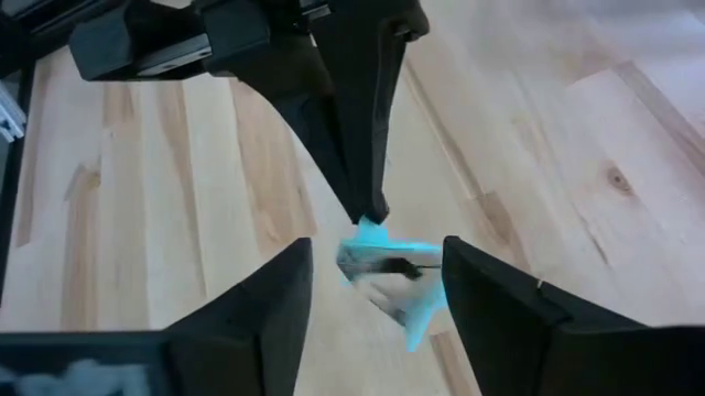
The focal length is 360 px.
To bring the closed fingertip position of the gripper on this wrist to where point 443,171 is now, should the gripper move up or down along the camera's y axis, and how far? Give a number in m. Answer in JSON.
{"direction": "up", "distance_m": 0.036}

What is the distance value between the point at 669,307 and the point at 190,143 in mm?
326

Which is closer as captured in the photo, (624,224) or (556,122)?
(624,224)

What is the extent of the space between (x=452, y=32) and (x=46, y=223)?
369mm

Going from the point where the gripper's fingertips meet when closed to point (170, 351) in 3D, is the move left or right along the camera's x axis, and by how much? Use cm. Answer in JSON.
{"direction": "left", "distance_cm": 2.8}

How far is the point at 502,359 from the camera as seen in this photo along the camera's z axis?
73 millimetres

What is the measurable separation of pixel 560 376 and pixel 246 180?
24.0 centimetres

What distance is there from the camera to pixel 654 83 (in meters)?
0.208

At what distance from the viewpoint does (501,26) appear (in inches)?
9.87

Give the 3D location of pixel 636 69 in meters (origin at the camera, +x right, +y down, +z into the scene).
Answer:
(0.171, -0.077, 0.213)

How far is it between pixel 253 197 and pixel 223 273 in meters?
0.056

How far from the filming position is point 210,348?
43 mm

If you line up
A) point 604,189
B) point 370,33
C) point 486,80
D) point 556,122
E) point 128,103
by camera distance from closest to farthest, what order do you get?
point 370,33 → point 604,189 → point 556,122 → point 486,80 → point 128,103

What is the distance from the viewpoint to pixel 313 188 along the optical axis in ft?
0.812

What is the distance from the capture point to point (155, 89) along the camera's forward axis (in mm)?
331

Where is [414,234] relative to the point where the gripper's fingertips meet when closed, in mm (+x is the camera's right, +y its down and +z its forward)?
(28, 3, 107)

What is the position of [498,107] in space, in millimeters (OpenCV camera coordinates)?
(95, -59, 230)

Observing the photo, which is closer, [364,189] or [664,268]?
[364,189]

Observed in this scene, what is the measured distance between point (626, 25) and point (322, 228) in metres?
0.232

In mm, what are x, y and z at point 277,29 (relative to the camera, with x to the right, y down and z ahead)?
(-19, -44, 93)

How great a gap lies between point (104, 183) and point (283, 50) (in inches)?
11.34

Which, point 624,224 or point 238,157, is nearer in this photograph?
point 624,224

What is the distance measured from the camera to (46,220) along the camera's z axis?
30.9 centimetres

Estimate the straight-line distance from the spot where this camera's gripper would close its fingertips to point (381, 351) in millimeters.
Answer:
112

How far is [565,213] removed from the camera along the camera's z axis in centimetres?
19.7

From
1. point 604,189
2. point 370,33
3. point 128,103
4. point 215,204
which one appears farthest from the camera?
point 128,103

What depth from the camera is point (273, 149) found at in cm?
26.9
